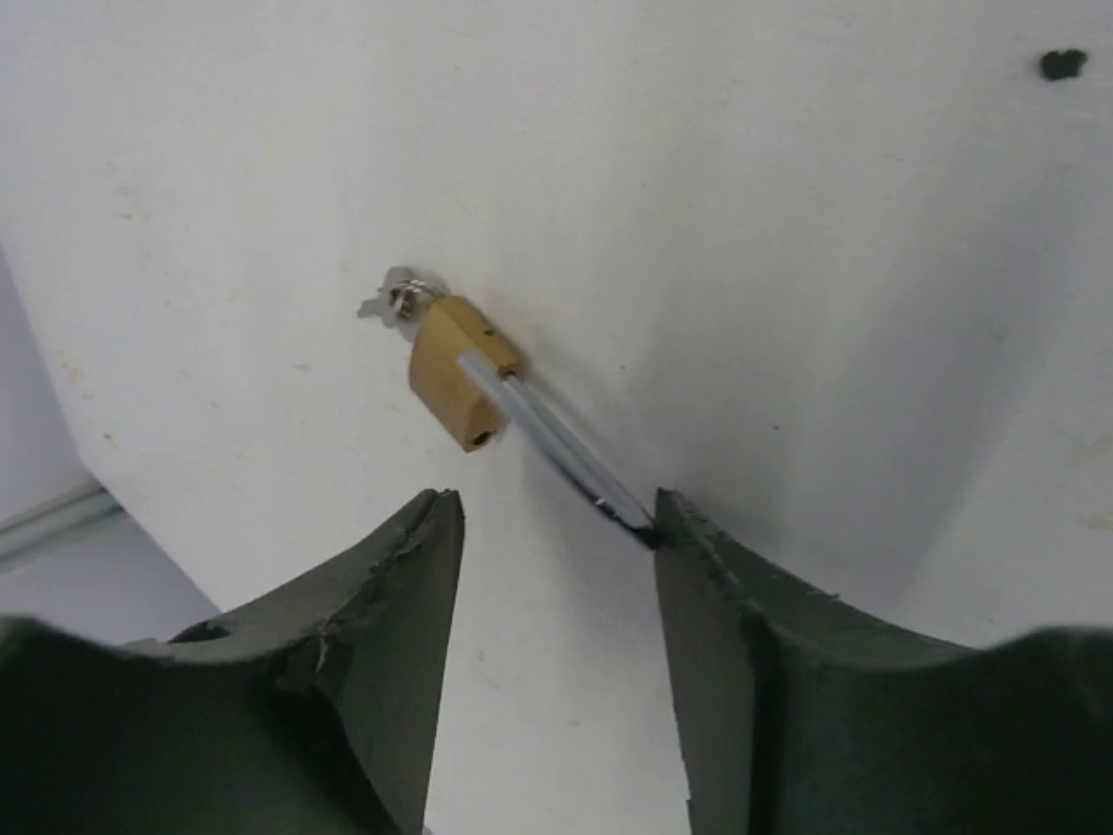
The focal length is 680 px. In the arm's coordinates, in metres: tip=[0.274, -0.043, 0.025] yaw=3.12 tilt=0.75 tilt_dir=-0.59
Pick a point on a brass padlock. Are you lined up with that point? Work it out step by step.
Brass padlock: at (442, 322)
Spot straight below the gripper: (582, 488)
Offset right in the image: about -0.039 m
Offset up in the image: about 0.032 m
Image right, in the arm's axes = (cos(yaw), sin(yaw)) = (cos(3.12), sin(3.12)) = (-1.000, 0.022)
Image up, in the arm's axes = (-sin(yaw), cos(yaw)) = (-0.022, -1.000)
Move = offset right * image right + offset up * image up = -0.039 * (-1.000, 0.022) + 0.032 * (-0.022, -1.000) = (0.038, -0.033) m
Goal = tip + move = (0.274, -0.043) + (0.038, -0.033) = (0.312, -0.076) m
Distance to move = sqrt(0.038^2 + (-0.033)^2) = 0.050 m
Lined up (within 0.02 m)? 0.050 >= 0.02, so no
